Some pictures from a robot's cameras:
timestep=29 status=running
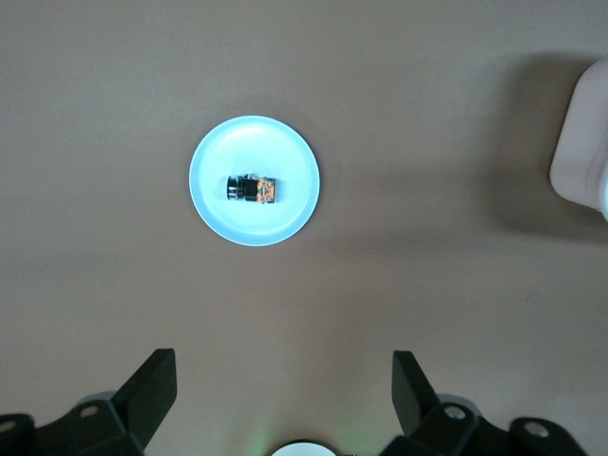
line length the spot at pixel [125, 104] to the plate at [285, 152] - 23 centimeters.
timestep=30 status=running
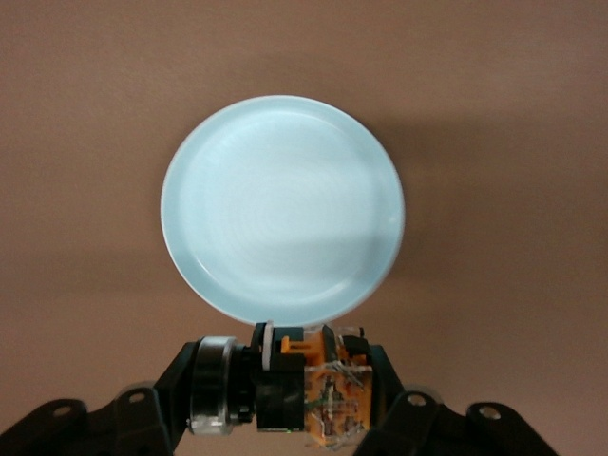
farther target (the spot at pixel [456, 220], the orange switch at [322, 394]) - The spot at pixel [456, 220].
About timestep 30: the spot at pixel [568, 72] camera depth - 28 centimeters.
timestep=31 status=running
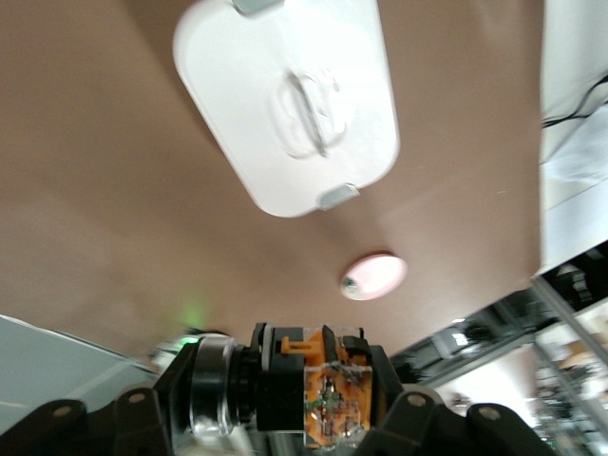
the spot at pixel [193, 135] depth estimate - 62 centimeters.
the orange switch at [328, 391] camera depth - 13 centimeters.
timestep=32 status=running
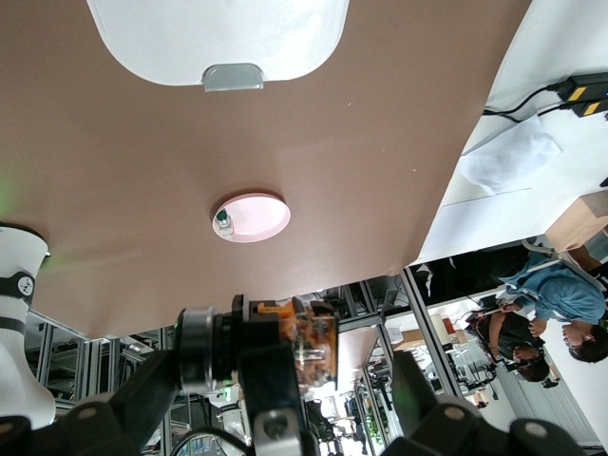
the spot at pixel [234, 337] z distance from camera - 15 centimeters.
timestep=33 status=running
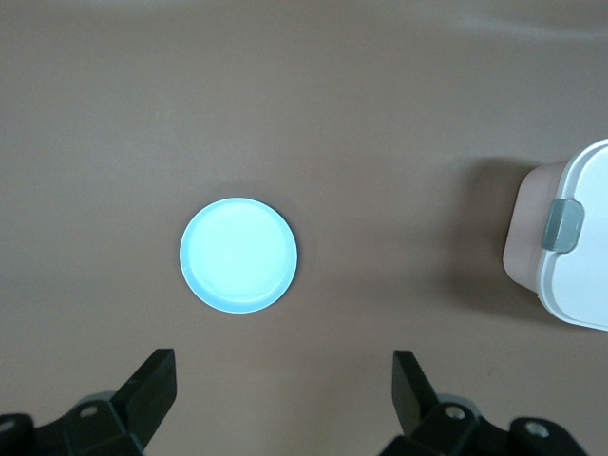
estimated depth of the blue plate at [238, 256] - 60 centimeters.
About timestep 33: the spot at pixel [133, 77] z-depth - 57 centimeters.
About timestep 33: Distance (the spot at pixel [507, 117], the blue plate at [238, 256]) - 49 centimeters.
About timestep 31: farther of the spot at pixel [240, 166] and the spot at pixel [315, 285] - The spot at pixel [315, 285].
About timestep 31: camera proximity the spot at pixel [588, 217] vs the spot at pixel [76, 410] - The spot at pixel [76, 410].
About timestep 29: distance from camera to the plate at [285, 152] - 53 centimeters.
